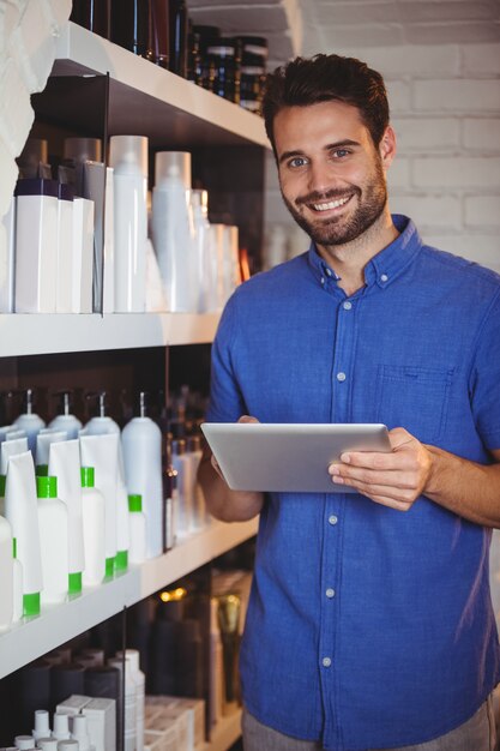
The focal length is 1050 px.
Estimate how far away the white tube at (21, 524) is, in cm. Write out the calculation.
Edges: (17, 455), (29, 618)
Real span ≈ 25.5 cm
Span in the image = √((29 − 17)² + (618 − 455)²) = 163 px
Depth = focal length × real span ÷ span in the image = 1050 × 25.5 ÷ 163 = 164.3 cm
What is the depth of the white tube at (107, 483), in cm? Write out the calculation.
Edges: (106, 433), (106, 576)
Real span ≈ 26.0 cm
Span in the image = 576 − 433 = 143 px
Depth = focal length × real span ÷ span in the image = 1050 × 26.0 ÷ 143 = 190.9 cm
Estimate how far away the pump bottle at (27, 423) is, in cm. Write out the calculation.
Edges: (28, 388), (34, 457)
Real span ≈ 12.4 cm
Span in the image = √((34 − 28)² + (457 − 388)²) = 69 px
Depth = focal length × real span ÷ span in the image = 1050 × 12.4 ÷ 69 = 188.7 cm
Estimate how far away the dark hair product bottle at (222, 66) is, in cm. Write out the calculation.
Edges: (222, 37), (222, 98)
Real span ≈ 14.7 cm
Span in the image = 98 − 37 = 61 px
Depth = focal length × real span ÷ span in the image = 1050 × 14.7 ÷ 61 = 253.0 cm
